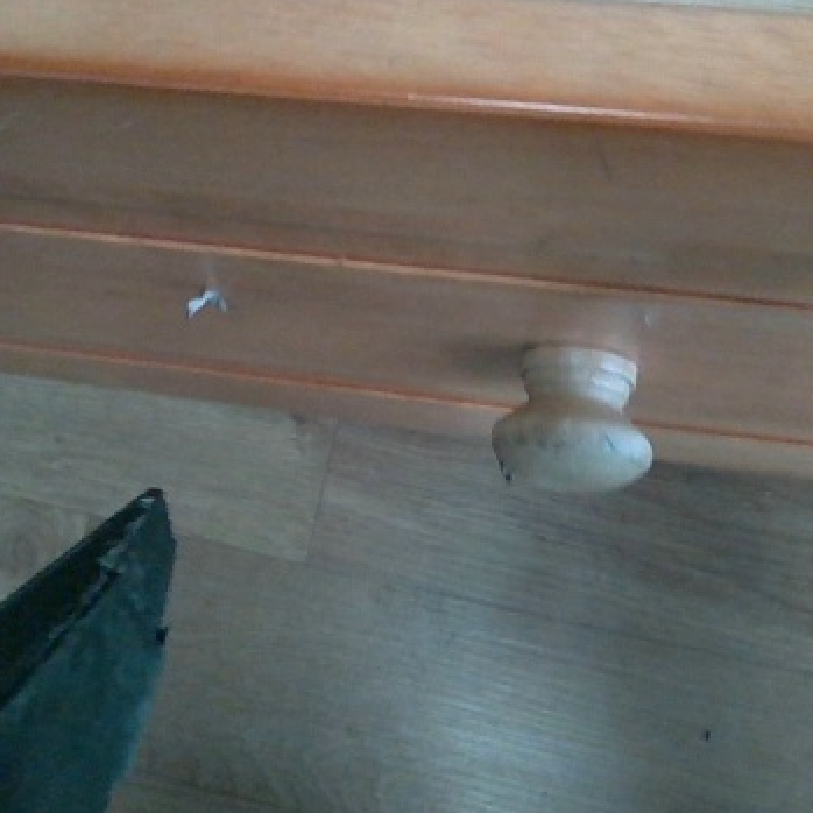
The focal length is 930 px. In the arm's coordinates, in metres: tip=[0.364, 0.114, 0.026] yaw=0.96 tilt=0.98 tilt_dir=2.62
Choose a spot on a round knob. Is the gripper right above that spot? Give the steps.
Round knob: pixel (574, 422)
Spot straight below the gripper: (564, 696)
Gap right in the image ~ 0.006 m
Gap up in the image ~ 0.020 m
Image right, in the arm's axes = (cos(yaw), sin(yaw)) = (cos(0.96), sin(0.96)) = (0.574, 0.819)
Image up, in the arm's axes = (-sin(yaw), cos(yaw)) = (-0.819, 0.574)
Move = gap right * image right + gap up * image up = 0.006 * (0.574, 0.819) + 0.020 * (-0.819, 0.574) = (-0.013, 0.016) m
New position = tip + move = (0.364, 0.114) + (-0.013, 0.016) = (0.351, 0.130) m
Distance to move = sqrt((-0.013)**2 + 0.016**2) = 0.021 m
Lined up (within 0.02 m)? 0.021 >= 0.02, so no
